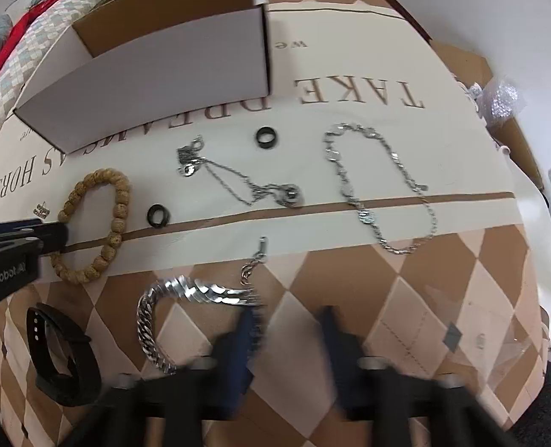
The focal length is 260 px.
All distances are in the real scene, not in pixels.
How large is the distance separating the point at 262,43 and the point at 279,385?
182mm

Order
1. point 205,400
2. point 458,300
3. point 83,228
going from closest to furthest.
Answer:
point 205,400 → point 458,300 → point 83,228

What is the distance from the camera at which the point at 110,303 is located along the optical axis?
129mm

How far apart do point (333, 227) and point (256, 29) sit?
11.6 cm

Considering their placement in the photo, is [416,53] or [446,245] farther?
[416,53]

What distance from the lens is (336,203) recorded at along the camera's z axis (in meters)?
0.141

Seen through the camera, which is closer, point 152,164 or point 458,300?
point 458,300

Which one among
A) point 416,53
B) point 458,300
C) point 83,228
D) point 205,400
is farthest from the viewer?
point 416,53

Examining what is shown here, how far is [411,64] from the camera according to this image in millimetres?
178

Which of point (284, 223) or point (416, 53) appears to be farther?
point (416, 53)

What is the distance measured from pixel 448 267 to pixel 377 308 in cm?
5.2

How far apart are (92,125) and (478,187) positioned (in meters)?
0.283

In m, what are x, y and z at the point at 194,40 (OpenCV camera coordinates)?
(-0.044, -0.099, 0.111)

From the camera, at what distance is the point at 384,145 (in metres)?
0.151

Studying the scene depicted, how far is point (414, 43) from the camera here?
0.190 metres

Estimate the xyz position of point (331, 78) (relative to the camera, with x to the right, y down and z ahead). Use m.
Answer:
(0.040, -0.108, 0.169)

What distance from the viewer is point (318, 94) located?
0.164 metres

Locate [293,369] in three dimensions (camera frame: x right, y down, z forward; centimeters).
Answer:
(0.9, 7.3, 11.7)

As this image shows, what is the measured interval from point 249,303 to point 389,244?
0.081 metres

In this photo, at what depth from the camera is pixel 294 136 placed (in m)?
0.154

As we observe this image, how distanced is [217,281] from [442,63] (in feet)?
0.909

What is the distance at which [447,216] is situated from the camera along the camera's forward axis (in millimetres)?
136

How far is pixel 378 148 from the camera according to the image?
0.151 m
